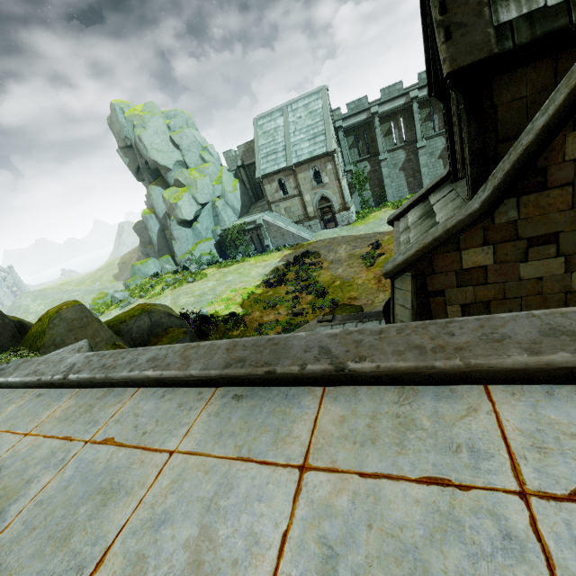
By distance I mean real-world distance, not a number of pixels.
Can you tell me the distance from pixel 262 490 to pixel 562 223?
6541mm

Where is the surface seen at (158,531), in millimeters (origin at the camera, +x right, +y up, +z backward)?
(-913, -1720, -2035)

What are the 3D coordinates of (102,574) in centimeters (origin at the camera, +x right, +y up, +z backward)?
(-123, -189, -190)

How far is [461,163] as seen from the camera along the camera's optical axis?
7613 mm

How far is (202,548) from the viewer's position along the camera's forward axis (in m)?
1.84

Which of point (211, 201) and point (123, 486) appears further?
point (211, 201)

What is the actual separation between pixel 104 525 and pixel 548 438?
125 inches

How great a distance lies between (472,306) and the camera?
21.0ft

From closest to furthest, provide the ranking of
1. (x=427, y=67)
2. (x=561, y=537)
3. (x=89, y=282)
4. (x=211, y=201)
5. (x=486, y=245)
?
(x=561, y=537) < (x=486, y=245) < (x=427, y=67) < (x=211, y=201) < (x=89, y=282)

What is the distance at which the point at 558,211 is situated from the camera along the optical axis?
512 cm

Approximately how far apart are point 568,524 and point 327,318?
11.6m

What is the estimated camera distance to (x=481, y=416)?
6.59 ft

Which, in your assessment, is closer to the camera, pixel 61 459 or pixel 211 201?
pixel 61 459

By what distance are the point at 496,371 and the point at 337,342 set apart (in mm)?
1312

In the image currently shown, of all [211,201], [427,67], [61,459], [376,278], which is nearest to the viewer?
[61,459]

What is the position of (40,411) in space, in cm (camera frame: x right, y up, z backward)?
(-358, -179, -416)

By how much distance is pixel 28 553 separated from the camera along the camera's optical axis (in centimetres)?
222

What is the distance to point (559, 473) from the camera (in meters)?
1.59

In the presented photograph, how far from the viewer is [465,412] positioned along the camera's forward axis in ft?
6.79

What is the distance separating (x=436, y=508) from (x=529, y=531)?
42 cm

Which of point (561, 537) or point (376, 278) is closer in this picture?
point (561, 537)

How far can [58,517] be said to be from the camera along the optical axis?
95.2 inches

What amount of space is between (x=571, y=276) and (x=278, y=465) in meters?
6.65
